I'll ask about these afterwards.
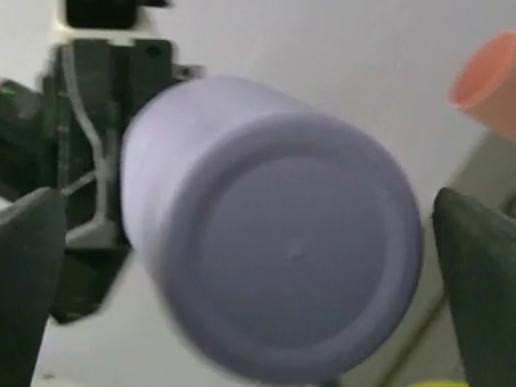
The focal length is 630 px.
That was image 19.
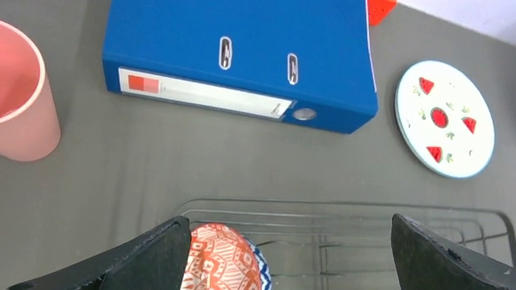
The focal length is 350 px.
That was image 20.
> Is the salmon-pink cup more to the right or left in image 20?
left
